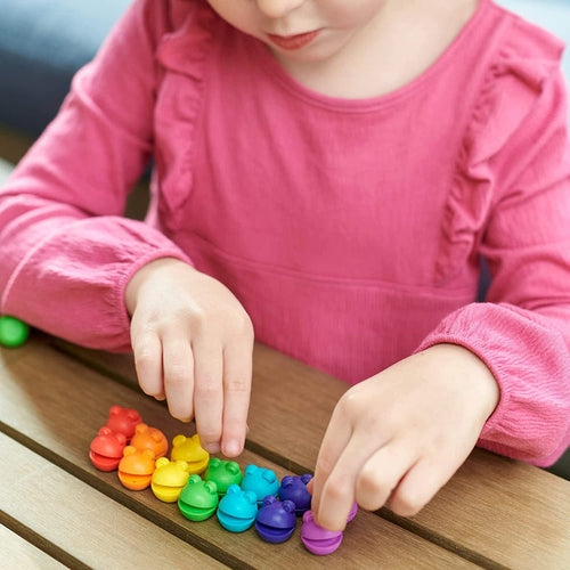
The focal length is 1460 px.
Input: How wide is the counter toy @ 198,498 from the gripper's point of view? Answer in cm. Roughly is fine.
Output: 2 cm
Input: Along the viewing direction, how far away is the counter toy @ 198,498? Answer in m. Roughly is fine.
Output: 0.79 m
